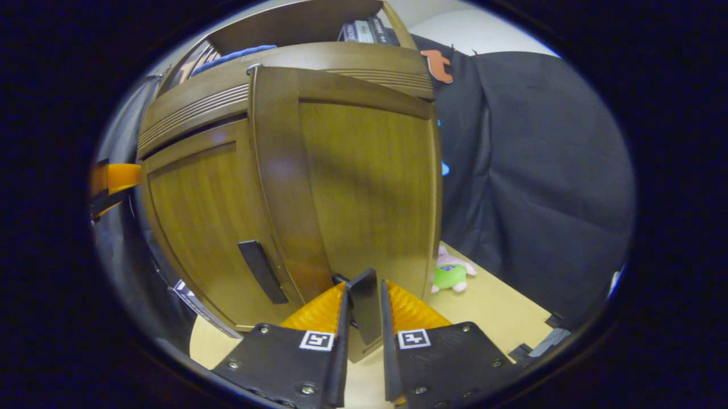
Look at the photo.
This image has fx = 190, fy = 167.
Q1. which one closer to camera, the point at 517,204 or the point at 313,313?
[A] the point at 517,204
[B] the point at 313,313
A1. [B]

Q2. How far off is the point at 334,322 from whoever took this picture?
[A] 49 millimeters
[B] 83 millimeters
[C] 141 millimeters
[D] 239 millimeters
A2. [B]

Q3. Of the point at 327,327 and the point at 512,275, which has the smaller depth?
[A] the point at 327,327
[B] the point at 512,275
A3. [A]

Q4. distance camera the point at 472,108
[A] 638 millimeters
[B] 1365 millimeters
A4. [A]

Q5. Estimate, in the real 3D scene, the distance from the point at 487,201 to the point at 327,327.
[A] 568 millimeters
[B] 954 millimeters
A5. [B]

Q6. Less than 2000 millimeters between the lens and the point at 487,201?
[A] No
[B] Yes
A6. [B]

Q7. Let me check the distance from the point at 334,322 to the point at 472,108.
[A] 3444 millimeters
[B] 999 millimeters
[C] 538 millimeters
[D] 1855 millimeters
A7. [B]

